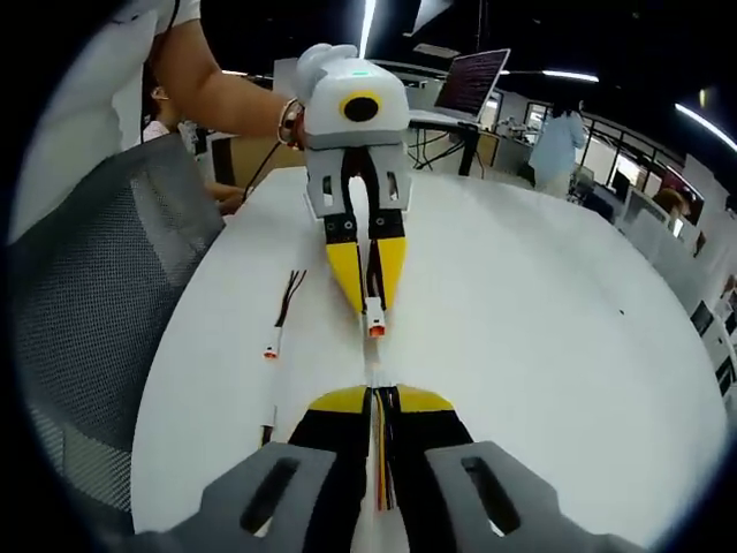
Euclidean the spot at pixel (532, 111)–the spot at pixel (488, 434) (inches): 242
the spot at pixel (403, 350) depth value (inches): 7
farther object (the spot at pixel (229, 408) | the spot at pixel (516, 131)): spot at pixel (516, 131)
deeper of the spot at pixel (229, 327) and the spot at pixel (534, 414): spot at pixel (229, 327)
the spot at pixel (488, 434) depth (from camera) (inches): 5
